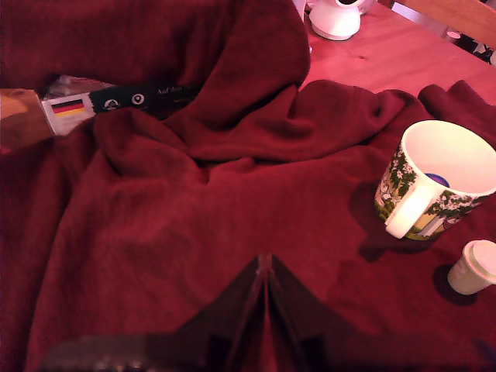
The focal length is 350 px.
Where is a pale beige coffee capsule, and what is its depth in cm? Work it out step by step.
Position in the image: (474, 267)
Opposite edges: (471, 241), (471, 294)
Apparent span = 294 - 241 = 53 px
Actual span ≈ 4.4 cm
Depth = focal length · actual span / apparent span = 350 · 4.4 / 53 = 29.1 cm
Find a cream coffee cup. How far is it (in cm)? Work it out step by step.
Position in the image: (399, 177)
Opposite edges: (412, 238), (466, 128)
Apparent span = √((466 - 412)² + (238 - 128)²) = 123 px
Actual span ≈ 10.7 cm
Depth = focal length · actual span / apparent span = 350 · 10.7 / 123 = 30.4 cm
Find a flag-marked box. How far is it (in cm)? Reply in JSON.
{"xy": [69, 107], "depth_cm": 32.6}
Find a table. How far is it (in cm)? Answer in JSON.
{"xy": [179, 232], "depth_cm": 29.5}
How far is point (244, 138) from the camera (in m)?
0.37
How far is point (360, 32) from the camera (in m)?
0.60
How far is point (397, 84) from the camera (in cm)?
50.4
